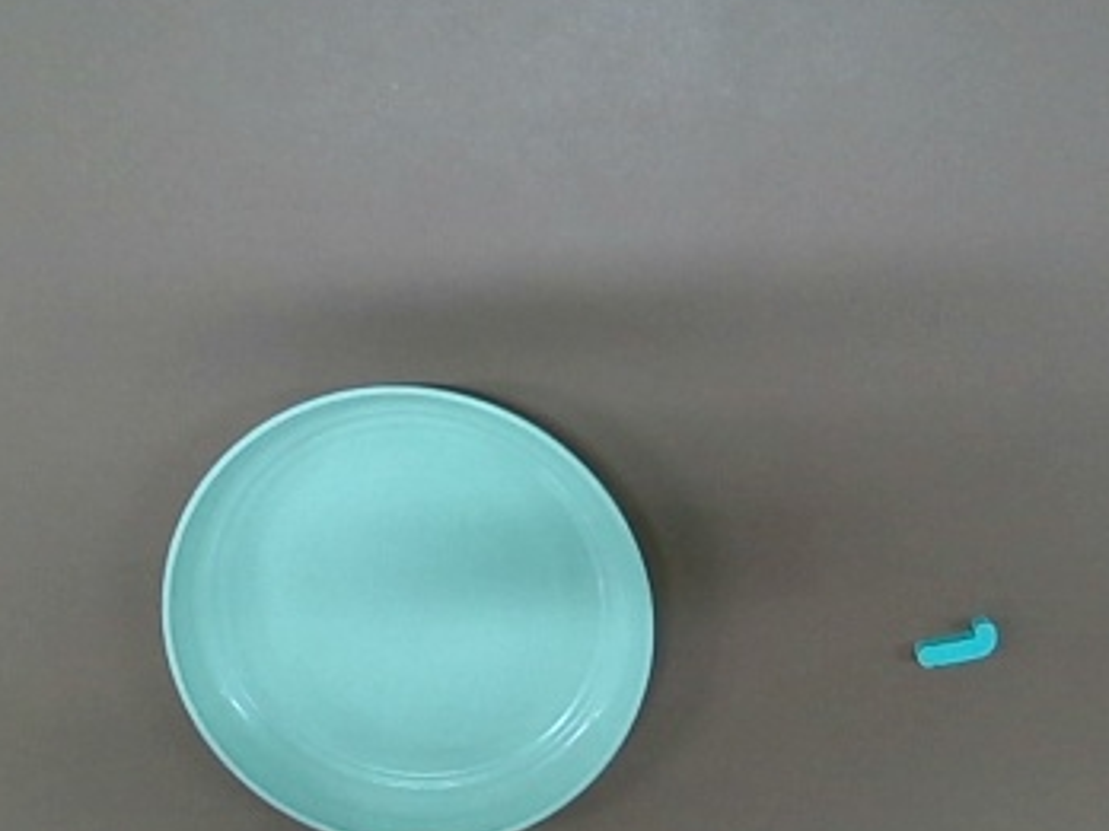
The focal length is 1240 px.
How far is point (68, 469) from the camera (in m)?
0.52
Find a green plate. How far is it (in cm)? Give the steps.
Location: (409, 603)
Endpoints: (164, 617), (651, 617)
Apparent span = 651 - 164 = 487 px
Actual span ≈ 19.9 cm
Distance from the camera = focal length × actual span / apparent span = 1240 × 19.9 / 487 = 50.7 cm
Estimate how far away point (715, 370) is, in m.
0.49
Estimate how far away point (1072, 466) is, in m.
0.49
